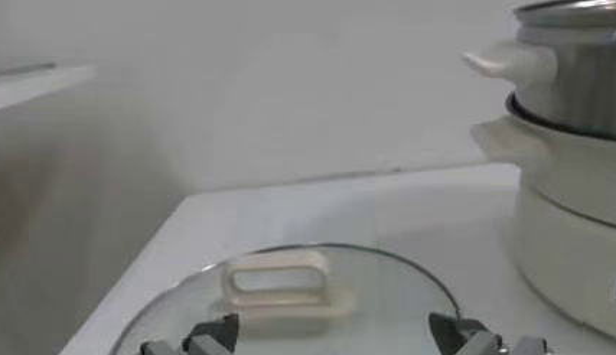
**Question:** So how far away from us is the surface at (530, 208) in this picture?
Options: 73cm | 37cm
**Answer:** 37cm

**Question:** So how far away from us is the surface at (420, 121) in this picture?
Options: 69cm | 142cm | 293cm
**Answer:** 69cm

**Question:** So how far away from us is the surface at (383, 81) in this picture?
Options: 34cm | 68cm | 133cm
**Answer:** 68cm

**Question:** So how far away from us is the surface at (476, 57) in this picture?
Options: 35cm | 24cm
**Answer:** 35cm

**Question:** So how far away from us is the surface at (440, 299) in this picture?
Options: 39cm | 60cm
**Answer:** 39cm

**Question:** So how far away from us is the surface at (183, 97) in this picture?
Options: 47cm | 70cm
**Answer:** 70cm

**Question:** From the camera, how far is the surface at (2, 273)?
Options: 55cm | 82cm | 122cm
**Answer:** 82cm

